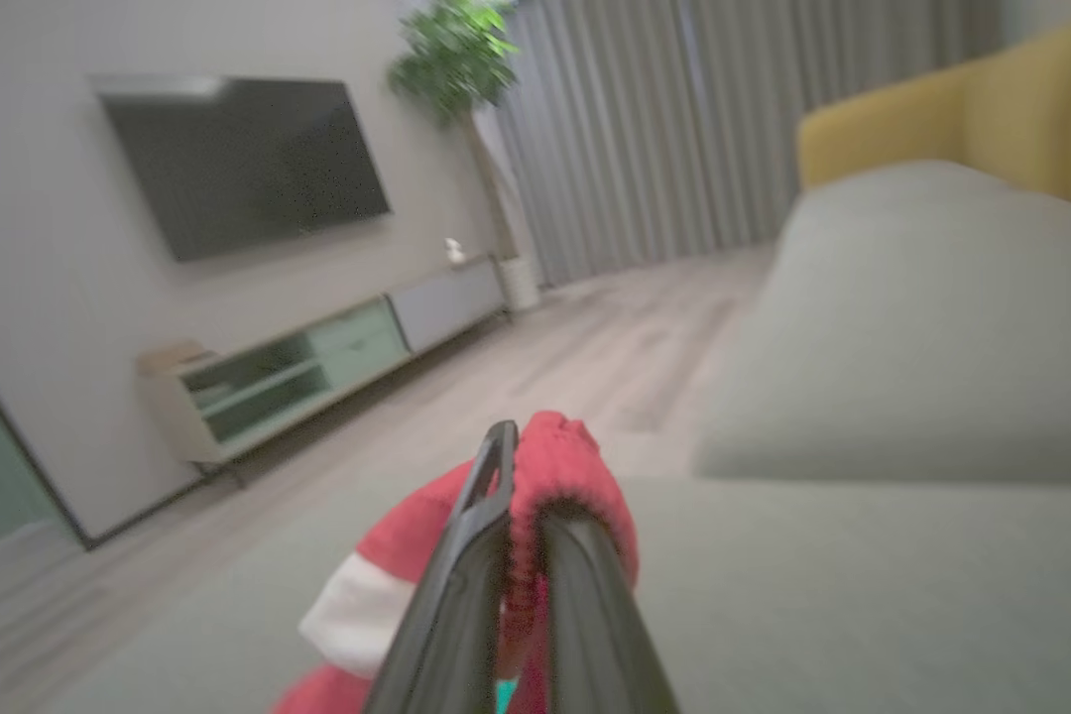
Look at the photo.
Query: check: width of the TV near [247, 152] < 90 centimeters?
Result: Yes.
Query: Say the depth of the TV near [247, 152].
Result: About 212.2 centimeters.
